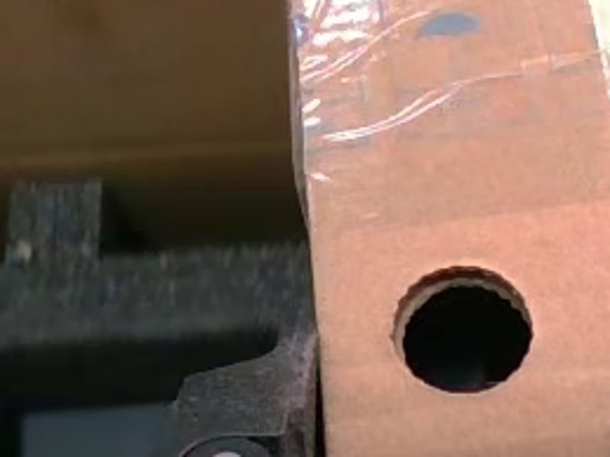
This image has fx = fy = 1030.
1. dist the spot at [443, 255] to the black foam @ [62, 319]? (Unit: m) Just the number.
0.326
2. What's the depth to the spot at [246, 15]? (Unit: m) Just the number.
0.395
3. Check whether the distance from the camera to the black foam @ [62, 319] exceeds 0.29 meters. Write 1 for yes and 0 for no.
1
4. What depth does the camera see the spot at [443, 255] at? (Unit: m) Just the number.
0.148
5. In this picture, how far from the camera is the spot at [220, 309]? (Unit: m) Just the number.
0.449
6. Give me the range from the camera to the spot at [347, 415]. (Unit: m) Just the number.
0.140
7. what is distance of the spot at [15, 286] to the camera
(Unit: m) Just the number.
0.456
